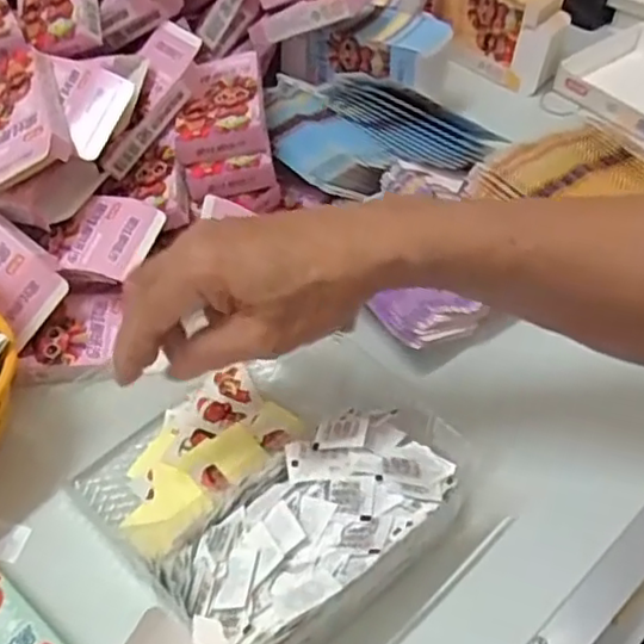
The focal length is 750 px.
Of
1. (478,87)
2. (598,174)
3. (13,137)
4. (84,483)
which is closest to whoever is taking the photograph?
(84,483)

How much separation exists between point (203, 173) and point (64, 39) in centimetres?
14.5

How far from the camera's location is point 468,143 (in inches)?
25.43

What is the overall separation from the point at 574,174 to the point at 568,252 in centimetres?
27.8

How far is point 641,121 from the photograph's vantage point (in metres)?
0.72

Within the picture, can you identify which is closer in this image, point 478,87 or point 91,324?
point 91,324

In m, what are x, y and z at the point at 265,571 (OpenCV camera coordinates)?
(-0.028, 0.125, 0.369)

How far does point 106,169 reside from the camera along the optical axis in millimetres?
572

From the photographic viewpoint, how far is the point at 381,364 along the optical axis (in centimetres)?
52.1

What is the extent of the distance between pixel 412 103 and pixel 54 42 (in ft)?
0.94

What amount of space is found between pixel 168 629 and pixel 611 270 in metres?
0.25

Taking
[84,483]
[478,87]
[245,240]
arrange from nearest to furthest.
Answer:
[245,240] < [84,483] < [478,87]

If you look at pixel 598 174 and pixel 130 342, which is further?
pixel 598 174

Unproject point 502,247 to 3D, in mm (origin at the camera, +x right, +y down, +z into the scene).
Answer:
(83, -34, 349)

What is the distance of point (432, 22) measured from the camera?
0.70 metres

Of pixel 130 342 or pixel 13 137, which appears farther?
pixel 13 137

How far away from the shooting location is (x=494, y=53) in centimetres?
79.3

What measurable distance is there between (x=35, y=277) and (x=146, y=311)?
0.18 m

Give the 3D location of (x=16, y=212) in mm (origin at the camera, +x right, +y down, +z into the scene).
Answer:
(-216, -77, 528)

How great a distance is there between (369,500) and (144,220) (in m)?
0.26

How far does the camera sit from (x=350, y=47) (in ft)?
2.30

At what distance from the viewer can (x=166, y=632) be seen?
0.980 ft

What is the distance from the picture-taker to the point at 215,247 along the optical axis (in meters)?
0.35
